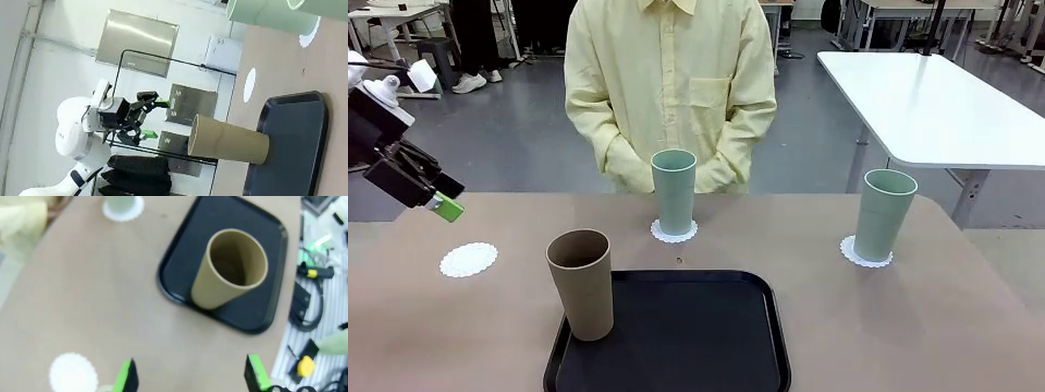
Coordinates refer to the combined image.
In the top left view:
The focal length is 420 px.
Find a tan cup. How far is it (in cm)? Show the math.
Pixel: (229, 139)
Endpoints: (224, 159), (234, 126)
Size in pixels = √((234 - 224)² + (159 - 126)²) = 34 px
True size ≈ 7.1 cm
Distance from the camera = focal length · true size / size in pixels = 420 · 7.1 / 34 = 87.7 cm
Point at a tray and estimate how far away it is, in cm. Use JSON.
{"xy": [290, 163], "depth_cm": 72.3}
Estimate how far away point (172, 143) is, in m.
4.577
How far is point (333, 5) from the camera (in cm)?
35.2
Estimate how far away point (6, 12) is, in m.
3.354
